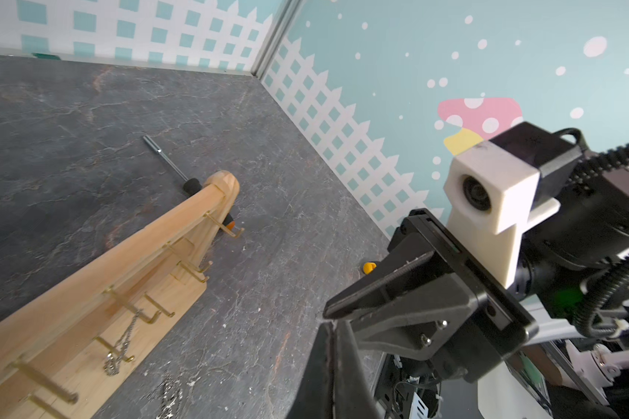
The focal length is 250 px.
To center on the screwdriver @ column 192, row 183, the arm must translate left.
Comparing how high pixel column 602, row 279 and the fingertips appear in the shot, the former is higher.
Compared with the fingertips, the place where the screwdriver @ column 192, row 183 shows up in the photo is higher.
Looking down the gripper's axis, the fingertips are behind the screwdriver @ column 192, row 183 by 30.5 centimetres.
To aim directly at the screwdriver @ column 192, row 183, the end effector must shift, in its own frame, down.
